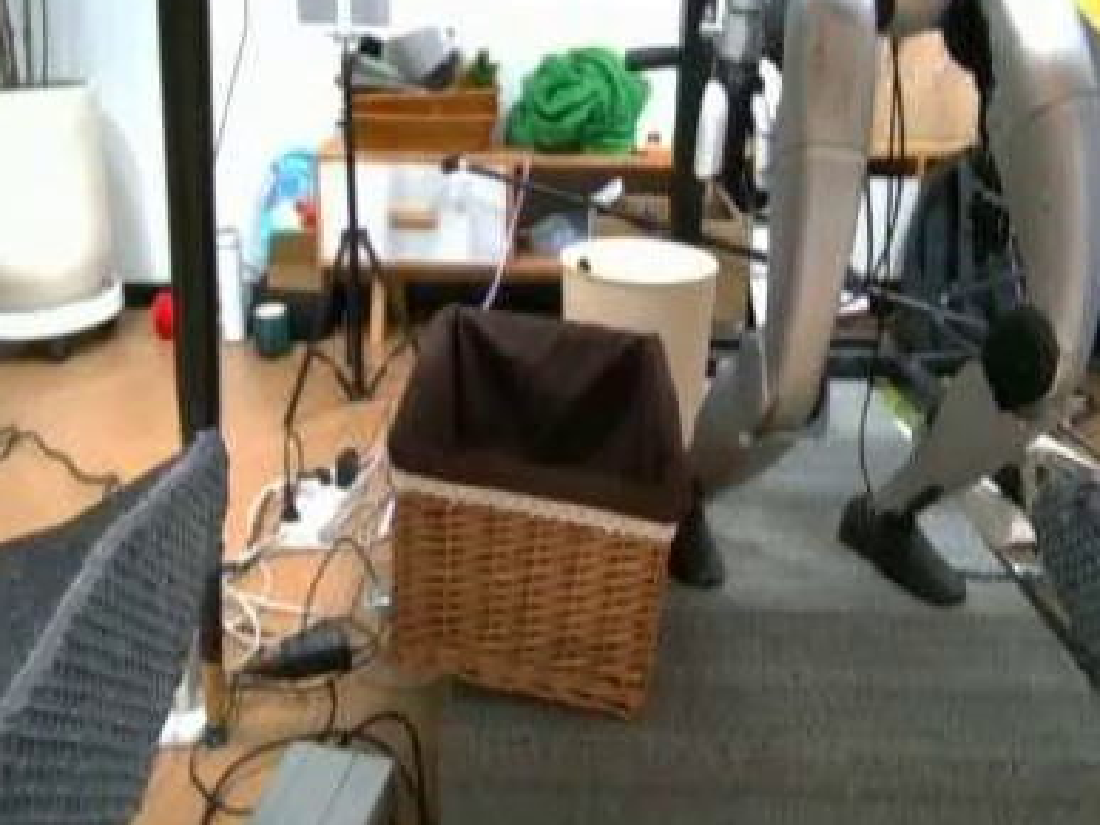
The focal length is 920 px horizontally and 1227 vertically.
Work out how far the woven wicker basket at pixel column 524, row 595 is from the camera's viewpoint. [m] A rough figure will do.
0.99 metres
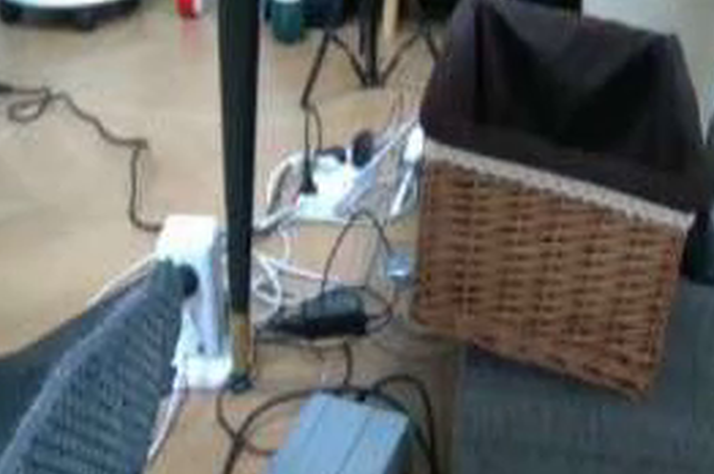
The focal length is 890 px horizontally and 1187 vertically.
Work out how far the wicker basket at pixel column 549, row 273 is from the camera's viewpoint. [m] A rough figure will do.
0.99 metres
